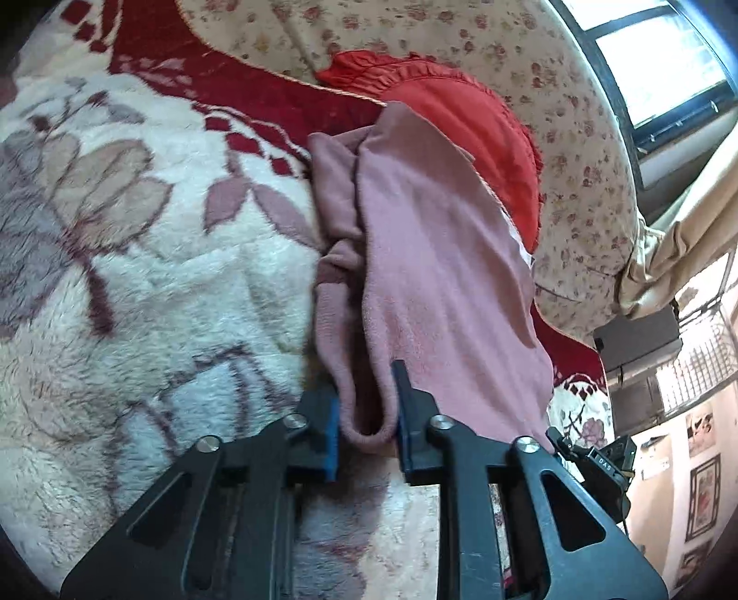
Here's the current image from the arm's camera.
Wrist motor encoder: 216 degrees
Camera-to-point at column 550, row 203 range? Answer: ~49.7 centimetres
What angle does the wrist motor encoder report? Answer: The wrist motor encoder reports 216 degrees.
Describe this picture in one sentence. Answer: A gripper's jaws are at a folded pink cloth lying on a floral plush blanket, with a red frilled cushion behind it and a window off to the side.
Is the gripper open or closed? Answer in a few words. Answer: Partly open, around cloth
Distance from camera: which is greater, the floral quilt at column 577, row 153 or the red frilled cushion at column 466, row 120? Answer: The floral quilt
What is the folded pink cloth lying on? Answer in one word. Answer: Blanket
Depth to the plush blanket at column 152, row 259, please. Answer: ~8.5 centimetres
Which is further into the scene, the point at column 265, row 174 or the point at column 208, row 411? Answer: The point at column 265, row 174
